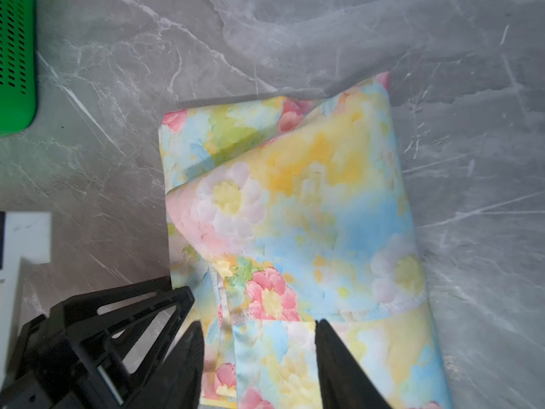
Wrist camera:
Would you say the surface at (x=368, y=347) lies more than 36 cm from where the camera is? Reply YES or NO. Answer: NO.
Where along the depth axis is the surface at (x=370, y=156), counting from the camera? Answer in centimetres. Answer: It's roughly 14.5 cm from the lens.
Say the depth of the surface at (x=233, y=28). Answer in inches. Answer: About 8.4 in from the camera.
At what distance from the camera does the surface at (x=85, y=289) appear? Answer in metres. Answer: 0.261 m from the camera.
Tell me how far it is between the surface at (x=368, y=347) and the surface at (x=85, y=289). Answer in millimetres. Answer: roughly 294 mm
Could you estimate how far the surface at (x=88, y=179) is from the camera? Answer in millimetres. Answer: Close to 260 mm.
